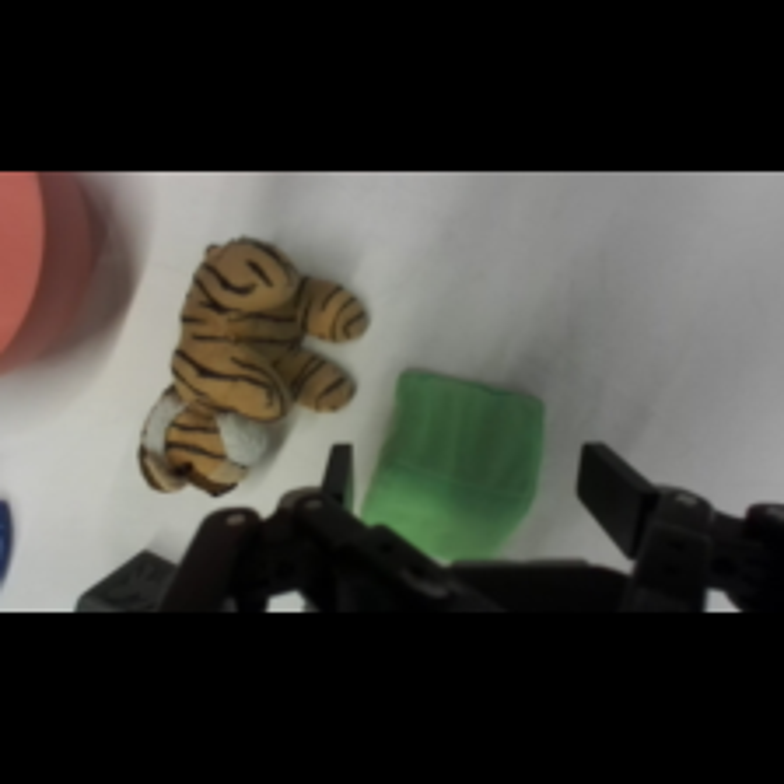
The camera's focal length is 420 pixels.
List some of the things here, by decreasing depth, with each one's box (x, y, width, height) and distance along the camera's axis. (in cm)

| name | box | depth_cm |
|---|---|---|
| green cube | [364, 371, 182, 189] | 20.3 |
| red round object | [0, 172, 94, 202] | 19.4 |
| tiger plush toy | [140, 238, 228, 259] | 18.8 |

